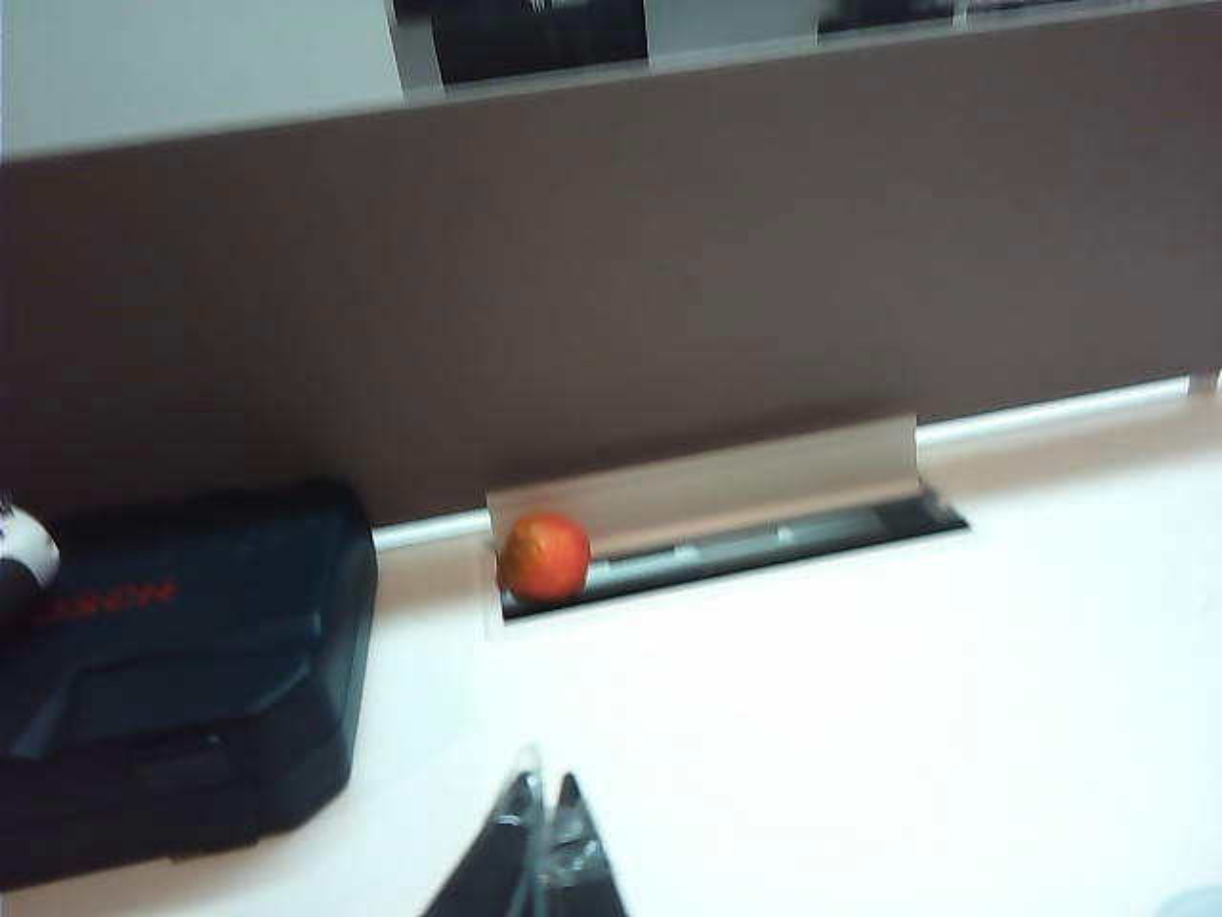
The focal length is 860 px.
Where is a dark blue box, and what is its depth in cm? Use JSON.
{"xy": [174, 669], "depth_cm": 48.7}
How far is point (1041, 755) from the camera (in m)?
0.483
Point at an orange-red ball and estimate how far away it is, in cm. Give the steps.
Position in the image: (545, 554)
Opposite edges: (497, 556), (590, 556)
Span in pixels = 590 - 497 = 93 px
True span ≈ 7.1 cm
Depth = focal length · true span / span in pixels = 860 · 7.1 / 93 = 65.7 cm
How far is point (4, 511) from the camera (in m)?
0.539
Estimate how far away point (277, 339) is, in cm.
63.2
